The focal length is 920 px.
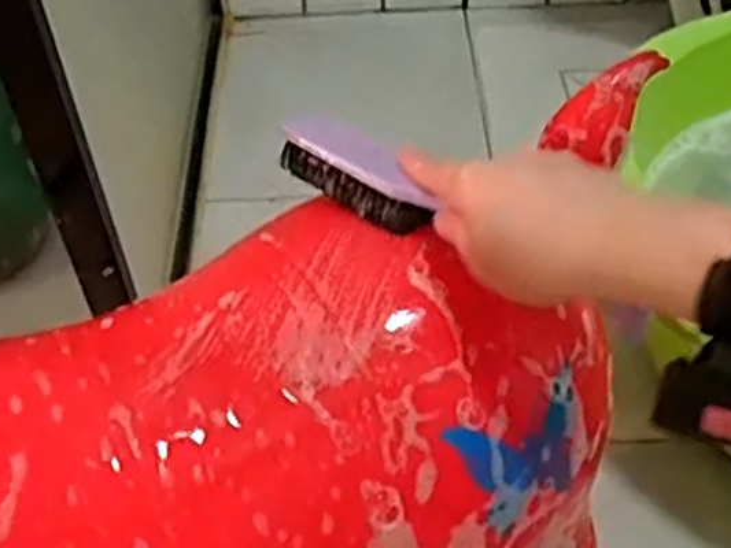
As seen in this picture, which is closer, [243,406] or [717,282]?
[717,282]

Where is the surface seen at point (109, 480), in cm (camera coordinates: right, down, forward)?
(-11.6, 9.3, 41.6)

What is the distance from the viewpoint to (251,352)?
17.89 inches

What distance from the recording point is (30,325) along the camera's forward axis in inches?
33.24

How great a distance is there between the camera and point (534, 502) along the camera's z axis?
0.483 metres

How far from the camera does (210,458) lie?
433mm

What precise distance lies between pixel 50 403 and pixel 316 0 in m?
0.777

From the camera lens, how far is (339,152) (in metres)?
0.498

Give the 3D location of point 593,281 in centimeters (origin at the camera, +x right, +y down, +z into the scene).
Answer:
(9.3, 0.3, 37.7)

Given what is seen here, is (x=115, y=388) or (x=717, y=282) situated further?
(x=115, y=388)

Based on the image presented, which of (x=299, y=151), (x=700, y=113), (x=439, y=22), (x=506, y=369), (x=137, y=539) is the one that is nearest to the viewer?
(x=137, y=539)

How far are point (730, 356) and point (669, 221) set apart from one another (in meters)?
0.056

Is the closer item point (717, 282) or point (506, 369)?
point (717, 282)

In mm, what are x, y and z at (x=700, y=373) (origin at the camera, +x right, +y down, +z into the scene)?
(129, 38, 359)

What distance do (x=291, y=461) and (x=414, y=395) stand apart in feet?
0.219

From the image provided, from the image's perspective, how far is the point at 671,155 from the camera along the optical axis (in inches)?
31.58

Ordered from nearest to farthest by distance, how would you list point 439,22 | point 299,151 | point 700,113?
point 299,151
point 700,113
point 439,22

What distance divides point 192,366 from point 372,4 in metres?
0.756

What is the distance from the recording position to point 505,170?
41.0 centimetres

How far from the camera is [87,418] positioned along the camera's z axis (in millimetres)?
428

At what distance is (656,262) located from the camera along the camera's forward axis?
0.351 meters

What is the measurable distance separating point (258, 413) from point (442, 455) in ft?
0.300

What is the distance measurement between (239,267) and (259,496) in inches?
5.03
